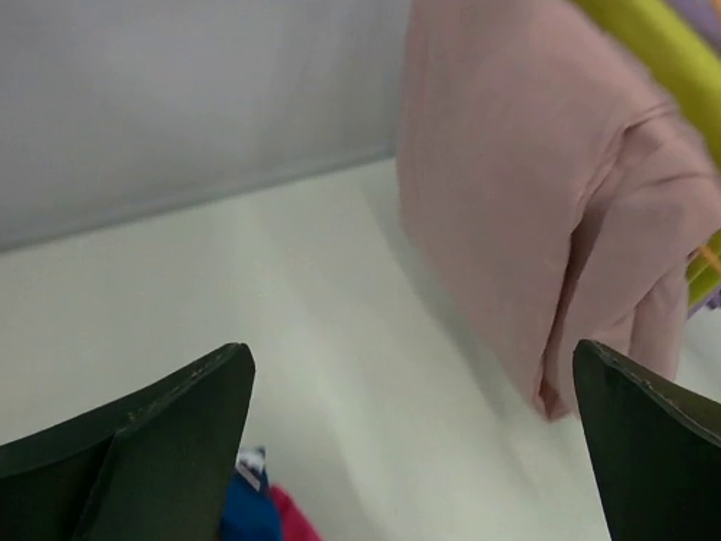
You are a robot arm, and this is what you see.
- What depth does the camera see pixel <313, 119> at, in centimetres? Format: JSON
- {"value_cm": 71.1}
- Please verify whether the lens is less than 100 cm from pixel <127, 336>. Format: JSON
- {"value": true}
- Is pixel <61, 408> set back farther from the camera than pixel <206, 531>? Format: JSON
- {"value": true}
- Estimate the camera's range to pixel <286, 277>. Report lengths in centimetres. Format: JSON
- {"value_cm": 64.9}
- What's the distance to pixel <516, 55> from the camera position, in centimetres? Format: JSON
- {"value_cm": 33.4}
